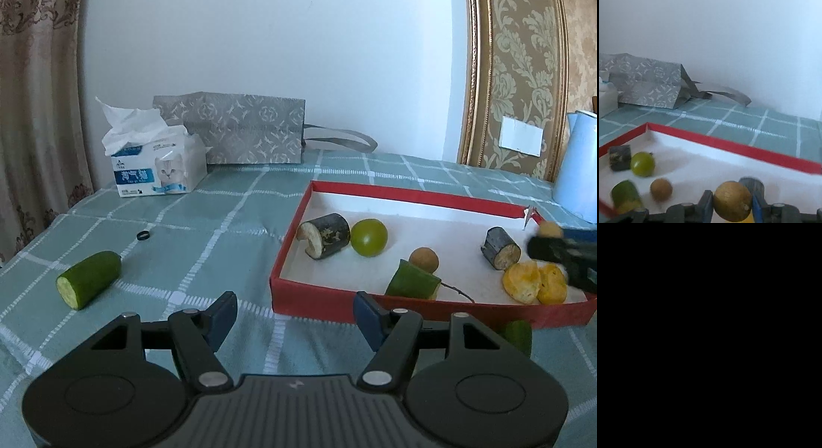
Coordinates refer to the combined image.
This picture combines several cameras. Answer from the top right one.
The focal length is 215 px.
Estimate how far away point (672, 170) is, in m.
0.300
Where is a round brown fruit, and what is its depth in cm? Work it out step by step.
Location: (732, 201)
Edges: (731, 222), (734, 181)
Size in the image = √((734 - 731)² + (222 - 181)²) = 41 px
Physical size ≈ 2.6 cm
Depth = focal length × physical size / size in the image = 215 × 2.6 / 41 = 13.6 cm
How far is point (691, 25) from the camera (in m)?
0.721
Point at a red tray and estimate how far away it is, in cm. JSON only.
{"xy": [739, 145], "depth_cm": 32.5}
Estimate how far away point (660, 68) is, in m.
0.497
